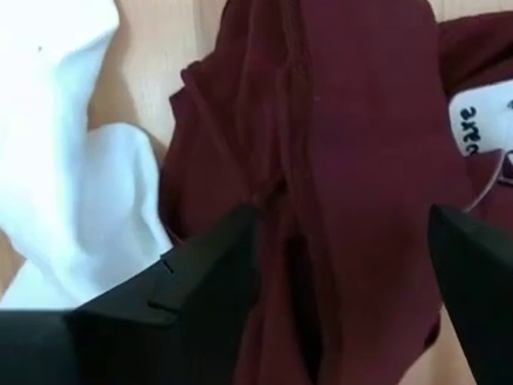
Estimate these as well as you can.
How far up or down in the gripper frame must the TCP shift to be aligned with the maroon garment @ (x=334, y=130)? up: 2.0 cm
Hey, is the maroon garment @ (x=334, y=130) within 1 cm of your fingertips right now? no
